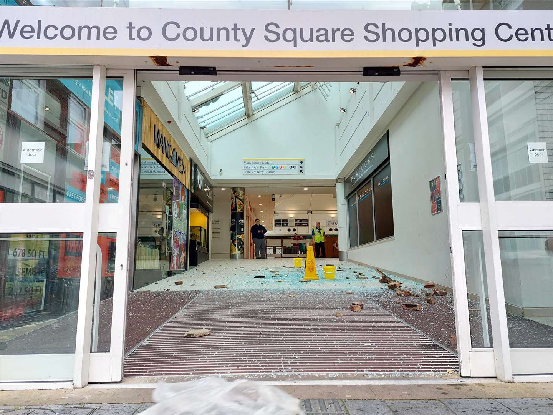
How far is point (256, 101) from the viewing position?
1266 cm

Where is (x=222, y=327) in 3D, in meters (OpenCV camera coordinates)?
(-0.53, 1.16, 3.29)

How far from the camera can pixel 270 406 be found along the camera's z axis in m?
1.43

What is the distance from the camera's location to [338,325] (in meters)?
3.33

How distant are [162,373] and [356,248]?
9.77m

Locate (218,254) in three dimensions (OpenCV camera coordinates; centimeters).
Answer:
(-303, 243, 1772)

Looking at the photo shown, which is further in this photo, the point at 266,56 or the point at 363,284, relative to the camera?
the point at 363,284

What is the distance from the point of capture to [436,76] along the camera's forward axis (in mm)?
2555

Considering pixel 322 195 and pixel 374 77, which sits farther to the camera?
pixel 322 195

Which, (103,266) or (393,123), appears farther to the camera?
(393,123)

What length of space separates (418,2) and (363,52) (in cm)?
67

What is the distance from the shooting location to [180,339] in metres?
2.97

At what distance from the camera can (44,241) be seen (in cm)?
227

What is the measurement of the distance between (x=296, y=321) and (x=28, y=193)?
2587 mm

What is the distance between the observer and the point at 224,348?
2.71m

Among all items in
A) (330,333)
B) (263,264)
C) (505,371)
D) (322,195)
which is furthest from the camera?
(322,195)

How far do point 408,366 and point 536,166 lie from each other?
1.71 metres

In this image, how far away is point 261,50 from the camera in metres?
2.25

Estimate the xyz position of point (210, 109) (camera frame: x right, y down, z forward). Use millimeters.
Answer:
(-2111, -3134, 10889)

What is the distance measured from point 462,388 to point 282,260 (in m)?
11.5

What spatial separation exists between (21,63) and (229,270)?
7601 millimetres

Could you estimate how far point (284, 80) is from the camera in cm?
264

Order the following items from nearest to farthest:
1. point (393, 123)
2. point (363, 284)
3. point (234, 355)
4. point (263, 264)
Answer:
point (234, 355), point (363, 284), point (393, 123), point (263, 264)
